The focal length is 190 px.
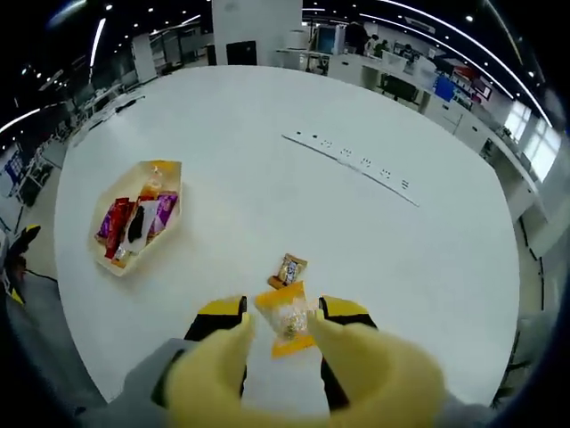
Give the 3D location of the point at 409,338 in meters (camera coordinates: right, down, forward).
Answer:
(0.149, 0.145, 0.149)

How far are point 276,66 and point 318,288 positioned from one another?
9.427ft

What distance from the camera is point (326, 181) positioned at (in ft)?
0.920

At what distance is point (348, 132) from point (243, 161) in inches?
9.60

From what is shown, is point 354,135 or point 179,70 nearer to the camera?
point 354,135

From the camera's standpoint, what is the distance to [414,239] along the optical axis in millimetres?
225

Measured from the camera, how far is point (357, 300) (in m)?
0.182

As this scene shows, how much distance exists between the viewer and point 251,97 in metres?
0.481

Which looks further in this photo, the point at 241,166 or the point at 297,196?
the point at 241,166

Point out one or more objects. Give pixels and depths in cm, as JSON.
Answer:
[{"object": "orange-wrapped snack", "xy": [285, 321], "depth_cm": 15.1}, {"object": "smaller brown-wrapped snack", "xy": [288, 269], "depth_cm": 19.7}]

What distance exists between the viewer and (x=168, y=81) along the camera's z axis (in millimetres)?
811

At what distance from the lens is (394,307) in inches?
6.85

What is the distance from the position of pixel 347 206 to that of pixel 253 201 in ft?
0.434

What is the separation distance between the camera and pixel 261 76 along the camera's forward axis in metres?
0.653

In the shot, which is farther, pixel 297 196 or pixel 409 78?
pixel 409 78

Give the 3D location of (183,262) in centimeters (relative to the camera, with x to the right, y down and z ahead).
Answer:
(-12.2, 5.6, 20.1)

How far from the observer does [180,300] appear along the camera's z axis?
6.90 inches

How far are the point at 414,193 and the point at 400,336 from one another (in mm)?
240
